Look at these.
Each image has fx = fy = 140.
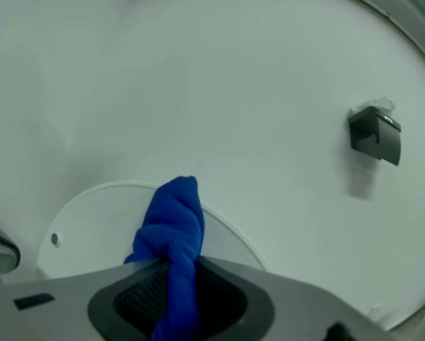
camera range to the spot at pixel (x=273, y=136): 0.370 metres
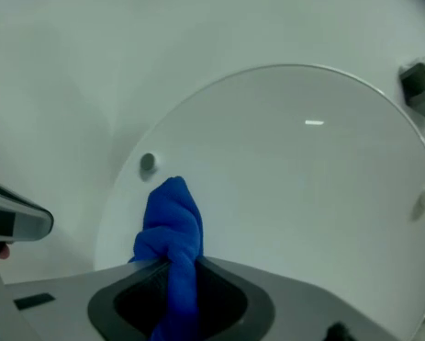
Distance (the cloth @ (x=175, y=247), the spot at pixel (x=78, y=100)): 0.583 metres
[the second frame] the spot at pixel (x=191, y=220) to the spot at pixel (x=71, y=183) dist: 0.511 metres
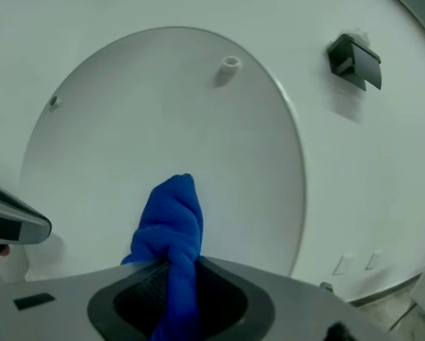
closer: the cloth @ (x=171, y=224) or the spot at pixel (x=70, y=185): the cloth @ (x=171, y=224)
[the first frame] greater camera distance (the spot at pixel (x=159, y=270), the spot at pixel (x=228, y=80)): the spot at pixel (x=228, y=80)
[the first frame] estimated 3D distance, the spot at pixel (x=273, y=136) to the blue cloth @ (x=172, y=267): 0.381 metres
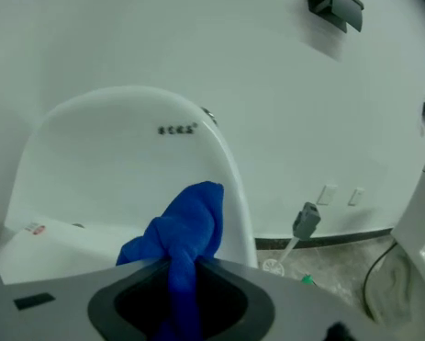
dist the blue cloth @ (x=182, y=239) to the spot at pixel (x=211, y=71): 0.428 metres
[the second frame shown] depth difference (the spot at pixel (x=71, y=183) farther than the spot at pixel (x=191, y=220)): 0.221 metres
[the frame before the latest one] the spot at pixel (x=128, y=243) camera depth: 0.127 metres
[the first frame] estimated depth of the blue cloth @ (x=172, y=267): 0.080 metres
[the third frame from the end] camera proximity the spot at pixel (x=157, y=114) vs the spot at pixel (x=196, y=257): the spot at pixel (x=196, y=257)
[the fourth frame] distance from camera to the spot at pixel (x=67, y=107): 0.131 metres
